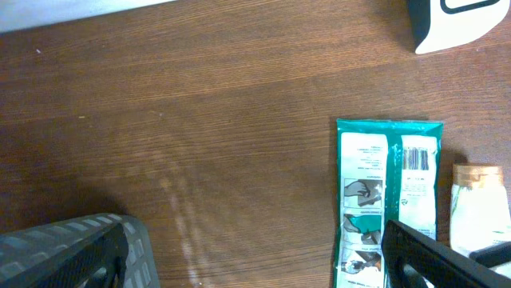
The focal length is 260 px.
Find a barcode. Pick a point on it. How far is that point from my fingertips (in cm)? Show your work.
Where the fingertips would meet: at (254, 236), depth ≈ 9.5 cm
Barcode: at (416, 162), depth ≈ 34.4 cm
Ahead = object depth − fingertip depth = 34.4 − 9.5 = 24.9 cm
Right of the fingertips ≈ 21.4 cm
Down from the fingertips ≈ -1.0 cm
Total distance = √(ahead² + right² + down²) = √(24.9² + 21.4² + (-1.0)²) = 32.8 cm
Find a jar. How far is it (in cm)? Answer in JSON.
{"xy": [480, 208], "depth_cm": 31.4}
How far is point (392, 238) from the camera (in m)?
0.09
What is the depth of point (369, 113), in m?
0.37
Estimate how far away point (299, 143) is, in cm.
37.3
